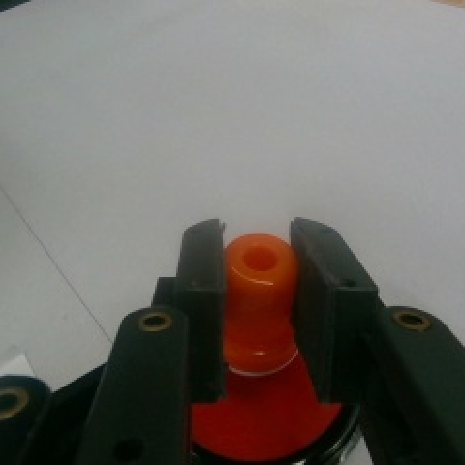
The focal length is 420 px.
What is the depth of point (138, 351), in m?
0.062
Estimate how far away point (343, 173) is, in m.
0.185
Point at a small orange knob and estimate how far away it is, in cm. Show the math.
Pixel: (262, 262)
Endpoints: (261, 235), (261, 374)
Size in the image = 374 - 235 = 139 px
Physical size ≈ 3.2 cm
Depth = focal length · physical size / size in the image = 420 · 3.2 / 139 = 9.7 cm
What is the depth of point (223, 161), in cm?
20.0
